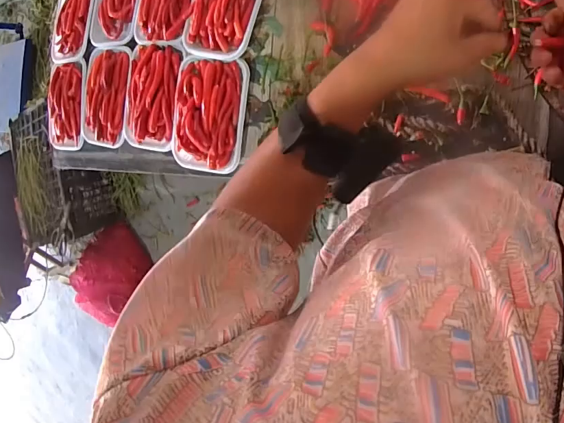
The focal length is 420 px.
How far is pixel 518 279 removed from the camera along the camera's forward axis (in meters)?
0.159

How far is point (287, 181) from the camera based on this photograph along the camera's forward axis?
315 mm

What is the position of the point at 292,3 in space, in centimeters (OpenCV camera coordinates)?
(-0.2, -23.1, 43.9)

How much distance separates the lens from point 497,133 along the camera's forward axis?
39.1 centimetres

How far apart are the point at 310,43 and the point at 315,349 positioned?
0.360 metres

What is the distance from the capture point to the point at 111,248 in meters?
1.380

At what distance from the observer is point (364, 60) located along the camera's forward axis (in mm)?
279

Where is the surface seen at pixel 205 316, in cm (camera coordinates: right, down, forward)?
(-4.8, 6.1, 24.4)

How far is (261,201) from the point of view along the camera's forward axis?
31.9cm

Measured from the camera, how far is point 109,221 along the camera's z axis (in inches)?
58.54

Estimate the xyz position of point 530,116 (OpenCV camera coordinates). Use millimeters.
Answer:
(254, -100, 375)

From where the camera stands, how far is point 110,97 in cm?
52.6

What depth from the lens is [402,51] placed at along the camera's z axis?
27.0cm
